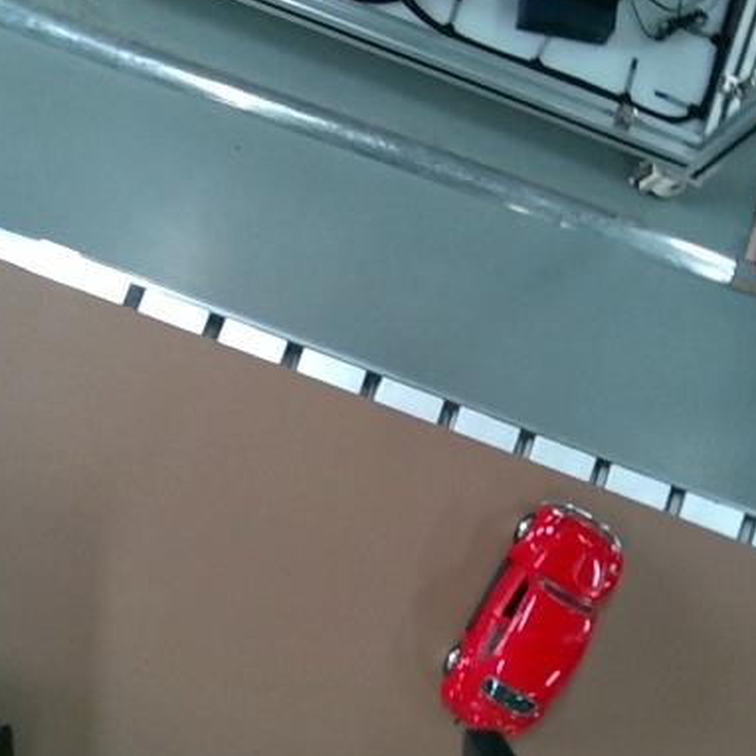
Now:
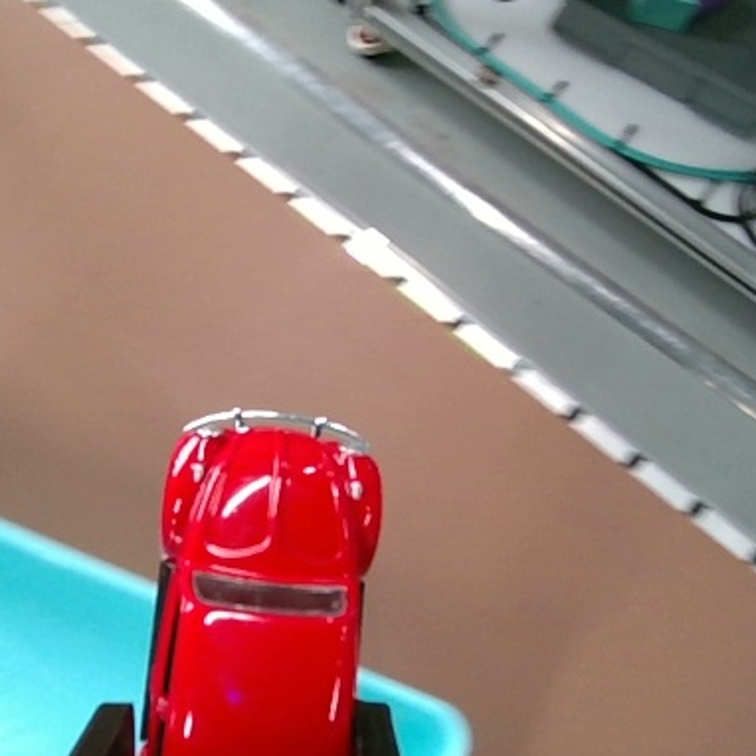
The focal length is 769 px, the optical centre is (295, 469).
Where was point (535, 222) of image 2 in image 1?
[208, 63]
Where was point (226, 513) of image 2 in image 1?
out of view
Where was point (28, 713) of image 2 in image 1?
out of view
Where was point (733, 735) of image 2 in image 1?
[310, 548]
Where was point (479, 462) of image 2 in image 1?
out of view
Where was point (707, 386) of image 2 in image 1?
[428, 181]
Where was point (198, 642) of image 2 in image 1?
out of view
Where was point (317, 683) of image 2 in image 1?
out of view
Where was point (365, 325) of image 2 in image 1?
out of view
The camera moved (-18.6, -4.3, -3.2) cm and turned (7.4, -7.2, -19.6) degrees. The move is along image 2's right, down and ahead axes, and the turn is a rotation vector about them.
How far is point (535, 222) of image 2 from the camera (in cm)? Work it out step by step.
In image 1: (208, 63)
Lens distortion: small
With the camera's turn undone = (208, 63) rotated by (-7.4, 7.2, 19.6) degrees = (423, 190)
Parallax in x = 423 - 535 = -112 px
Pixels from centre = 423 - 295 = 128 px
Depth = (focal length · move right - pixels from centre · move ahead) / parallax = (769 · (-18.6) - 128 · (-3.2)) / (-112) = (-14303.4 - (-409.6)) / (-112) = -13893.8 / (-112) = 124.1 cm
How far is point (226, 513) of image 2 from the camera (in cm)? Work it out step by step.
In image 1: out of view, so can't triangulate
Depth by eye ≈ 14.0 cm
